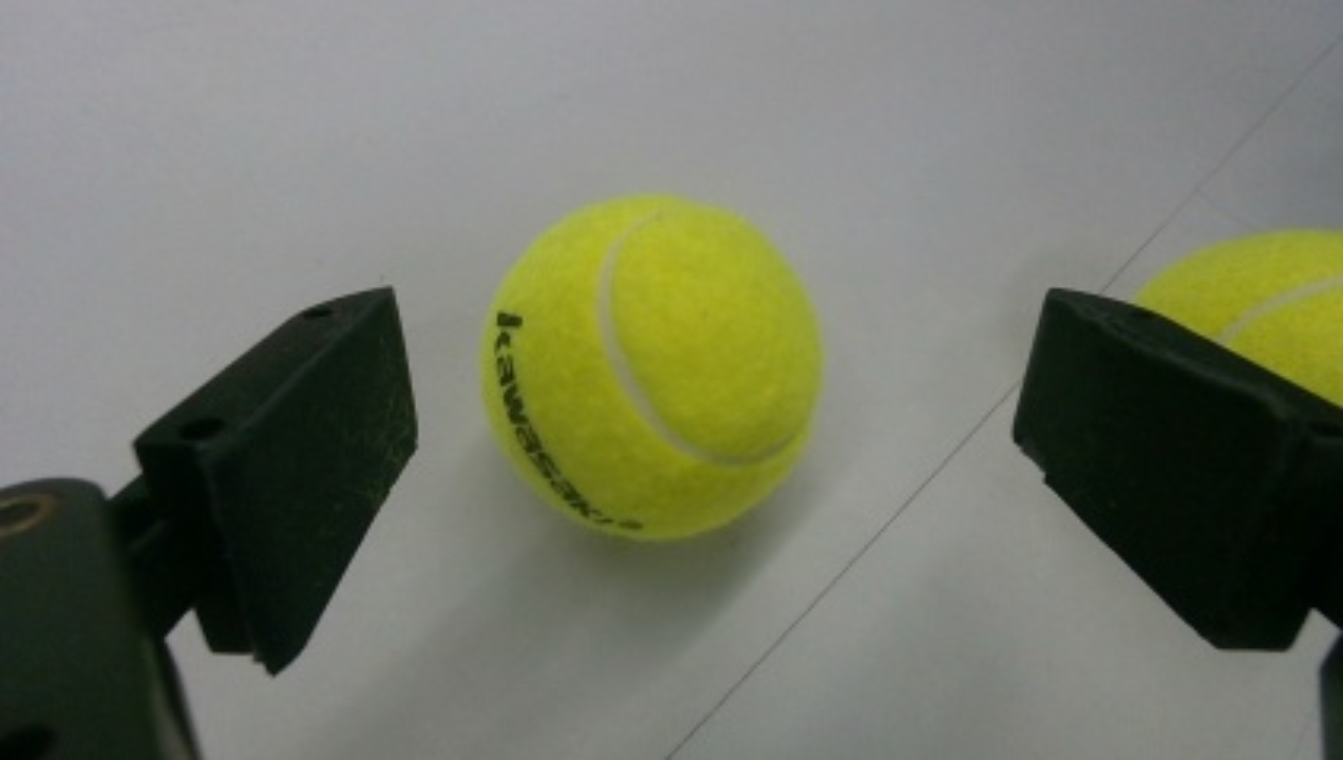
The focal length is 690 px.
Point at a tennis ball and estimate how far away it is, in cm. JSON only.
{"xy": [650, 346], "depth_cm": 10.6}
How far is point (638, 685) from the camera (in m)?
0.14
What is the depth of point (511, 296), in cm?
11.9
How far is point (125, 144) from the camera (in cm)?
19.1
